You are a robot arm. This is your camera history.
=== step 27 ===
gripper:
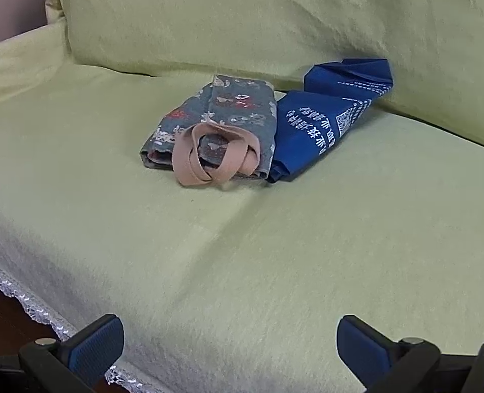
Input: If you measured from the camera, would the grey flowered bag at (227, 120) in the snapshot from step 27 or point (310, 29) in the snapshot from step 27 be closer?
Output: the grey flowered bag at (227, 120) in the snapshot from step 27
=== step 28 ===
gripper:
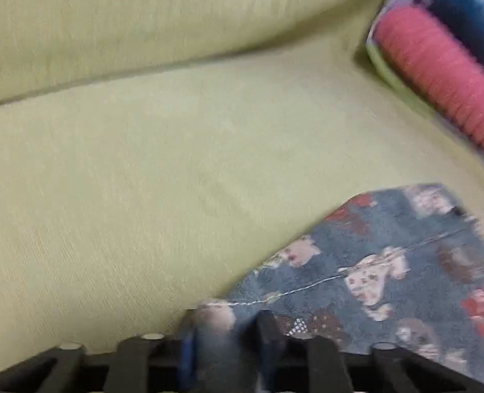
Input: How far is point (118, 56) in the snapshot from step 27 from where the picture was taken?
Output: 36.6 inches
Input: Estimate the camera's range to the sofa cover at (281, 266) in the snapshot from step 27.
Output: 15.5 inches
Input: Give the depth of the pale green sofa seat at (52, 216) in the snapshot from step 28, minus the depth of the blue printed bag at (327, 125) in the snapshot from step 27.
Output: -14.7 inches
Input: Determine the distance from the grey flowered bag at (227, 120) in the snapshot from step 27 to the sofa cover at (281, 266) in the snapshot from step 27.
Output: 10.1 inches
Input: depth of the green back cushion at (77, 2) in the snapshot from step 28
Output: 12.3 inches
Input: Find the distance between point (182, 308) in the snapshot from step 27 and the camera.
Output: 14.2 inches
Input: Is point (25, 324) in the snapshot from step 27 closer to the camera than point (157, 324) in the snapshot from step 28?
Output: no
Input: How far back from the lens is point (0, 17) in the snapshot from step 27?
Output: 66.3 inches
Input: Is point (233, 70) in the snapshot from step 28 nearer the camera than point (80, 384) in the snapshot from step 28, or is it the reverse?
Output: point (80, 384) in the snapshot from step 28
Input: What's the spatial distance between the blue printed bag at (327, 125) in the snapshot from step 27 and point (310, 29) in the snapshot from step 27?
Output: 10.3 inches
